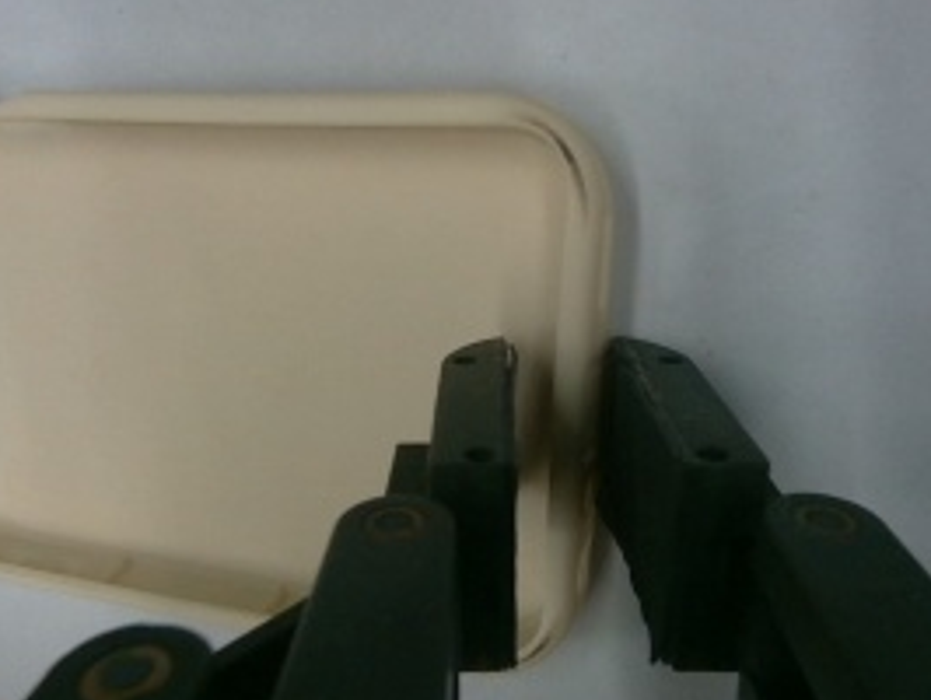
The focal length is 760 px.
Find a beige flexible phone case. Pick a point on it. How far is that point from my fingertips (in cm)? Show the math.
Where the fingertips would meet: at (564, 401), depth ~ 11.4 cm
Beige flexible phone case: at (120, 302), depth ~ 12.8 cm
Forward = object depth - fingertip depth = 12.8 - 11.4 = 1.4 cm
Right of the fingertips ~ -7.4 cm
Down from the fingertips ~ -1.6 cm
Straight-line distance = sqrt(forward**2 + right**2 + down**2) = sqrt(1.4**2 + (-7.4)**2 + (-1.6)**2) = 7.7 cm
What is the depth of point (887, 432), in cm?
9.9
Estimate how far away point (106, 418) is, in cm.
13.4
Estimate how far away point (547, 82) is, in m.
0.102
